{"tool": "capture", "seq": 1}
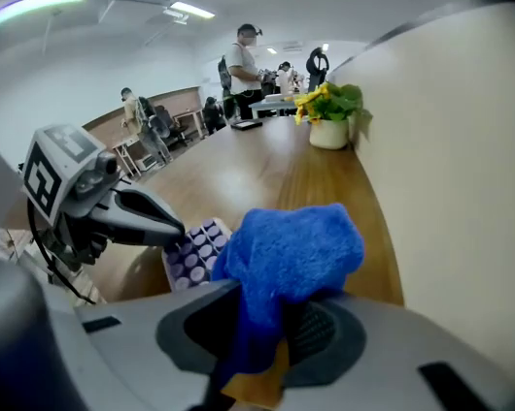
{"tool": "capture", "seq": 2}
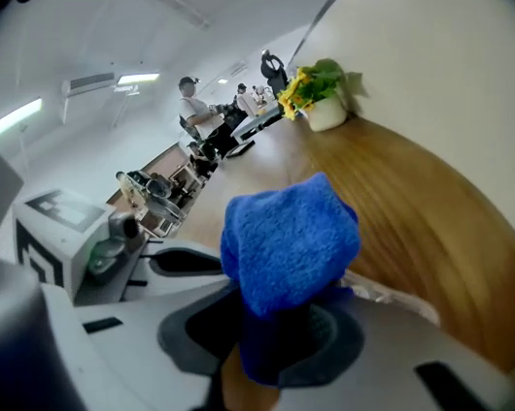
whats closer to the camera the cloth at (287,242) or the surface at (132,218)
the cloth at (287,242)

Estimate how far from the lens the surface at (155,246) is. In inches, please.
5.1 inches

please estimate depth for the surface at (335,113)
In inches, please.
12.1 inches

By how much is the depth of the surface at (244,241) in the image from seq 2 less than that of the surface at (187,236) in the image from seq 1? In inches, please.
3.9 inches

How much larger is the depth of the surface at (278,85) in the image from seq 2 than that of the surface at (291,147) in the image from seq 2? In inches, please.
18.5 inches

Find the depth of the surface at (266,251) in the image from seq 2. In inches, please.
3.1 inches

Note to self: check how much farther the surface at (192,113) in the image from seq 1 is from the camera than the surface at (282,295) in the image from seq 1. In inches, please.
134.1 inches

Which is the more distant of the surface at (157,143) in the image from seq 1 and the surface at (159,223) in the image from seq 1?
the surface at (157,143) in the image from seq 1

